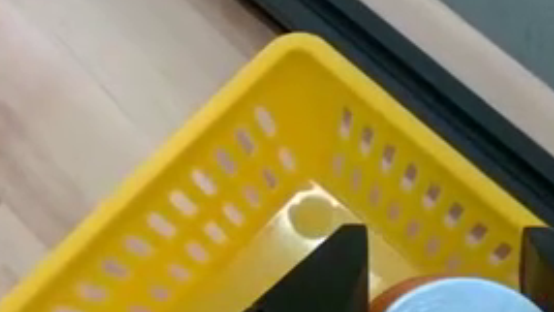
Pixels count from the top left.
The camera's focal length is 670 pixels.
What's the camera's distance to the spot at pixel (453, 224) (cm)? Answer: 16.3
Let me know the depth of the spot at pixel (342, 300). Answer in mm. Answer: 79
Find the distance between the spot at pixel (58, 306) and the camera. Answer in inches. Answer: 6.3
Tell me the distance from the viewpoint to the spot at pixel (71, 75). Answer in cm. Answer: 22.9
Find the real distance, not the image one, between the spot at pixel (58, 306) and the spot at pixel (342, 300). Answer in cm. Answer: 10.0
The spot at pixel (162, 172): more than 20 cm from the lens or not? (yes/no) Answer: No.
